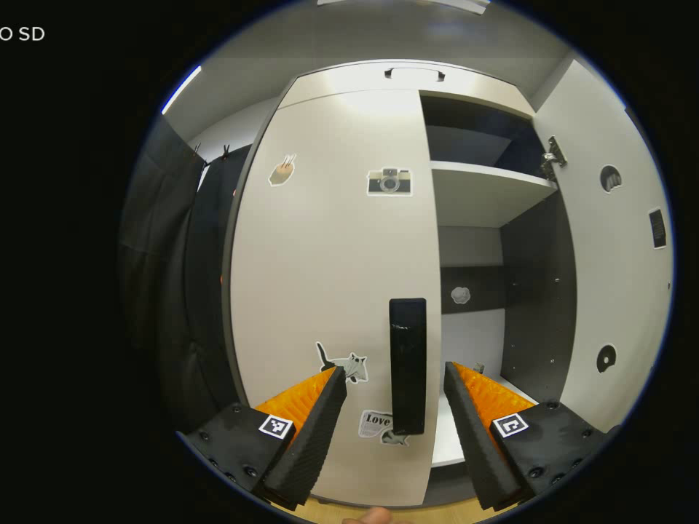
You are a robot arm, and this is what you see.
How far does the camera sit from the point at <452, 300>? Roughly is fine.
46 cm
How much distance separates the camera from the point at <445, 269>? Roughly is fine.
48 cm
What is the distance between the point at <539, 180> and the point at <445, 309>, measured point to point? Roughly is fine.
35 cm
What's the range from the camera to the point at <445, 309>? Roughly is fine.
46 cm
